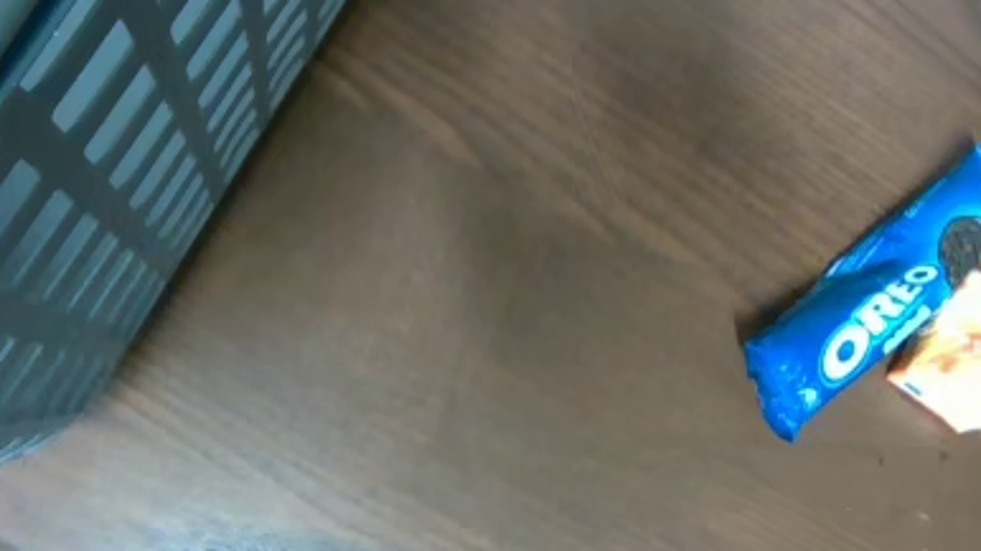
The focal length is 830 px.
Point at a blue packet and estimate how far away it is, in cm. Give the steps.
Position in the image: (890, 280)
Endpoints: (850, 251), (917, 328)
Span in the image = sqrt((917 - 850)^2 + (328 - 251)^2) = 102 px
Physical span: about 5.4 cm
Distance = focal length * physical span / span in the image = 830 * 5.4 / 102 = 43.9 cm
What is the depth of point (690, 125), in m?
0.437
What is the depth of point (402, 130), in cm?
40.1
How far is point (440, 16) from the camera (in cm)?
41.3
